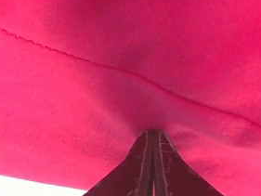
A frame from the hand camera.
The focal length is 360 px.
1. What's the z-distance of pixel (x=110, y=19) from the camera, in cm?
Its depth is about 12 centimetres.
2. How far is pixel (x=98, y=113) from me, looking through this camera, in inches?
6 inches.
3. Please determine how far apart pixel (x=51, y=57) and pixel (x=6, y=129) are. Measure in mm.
Just about 39 millimetres.
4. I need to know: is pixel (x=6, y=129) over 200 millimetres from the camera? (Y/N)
N
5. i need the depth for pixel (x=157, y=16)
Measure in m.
Pixel (x=157, y=16) sits about 0.12 metres away.
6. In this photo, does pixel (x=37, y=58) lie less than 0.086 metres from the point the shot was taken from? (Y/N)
N
